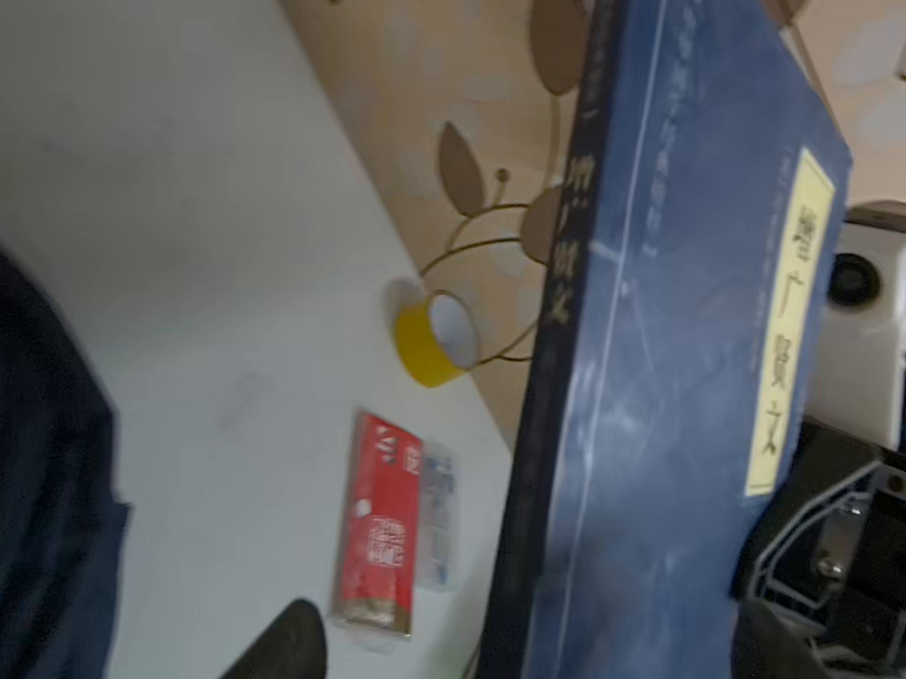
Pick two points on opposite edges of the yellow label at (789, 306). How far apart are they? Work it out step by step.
True size ≈ 9.8 cm
Edges: (753, 495), (817, 163)
Size in pixels = √((817 - 753)² + (495 - 163)²) = 338 px
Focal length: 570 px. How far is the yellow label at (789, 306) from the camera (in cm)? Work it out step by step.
Distance from the camera = focal length × true size / size in pixels = 570 × 9.8 / 338 = 16.5 cm
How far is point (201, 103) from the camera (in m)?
0.486
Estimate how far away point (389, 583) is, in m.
0.458
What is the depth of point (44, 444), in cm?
25.7
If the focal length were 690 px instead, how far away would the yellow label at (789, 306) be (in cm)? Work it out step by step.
Distance from the camera = focal length × true size / size in pixels = 690 × 9.8 / 338 = 20.0 cm
